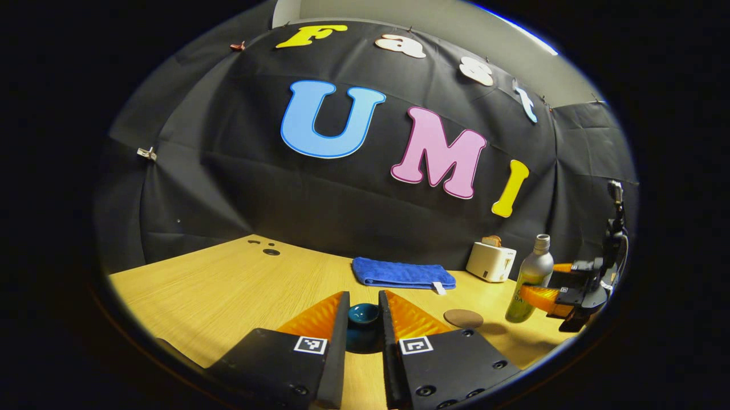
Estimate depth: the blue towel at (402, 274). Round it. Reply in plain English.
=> I'd say 21 inches.
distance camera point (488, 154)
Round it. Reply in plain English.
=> Roughly 27 inches from the viewpoint.
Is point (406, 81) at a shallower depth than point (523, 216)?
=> yes
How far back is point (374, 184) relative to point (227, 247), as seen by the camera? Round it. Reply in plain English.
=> About 9 inches.
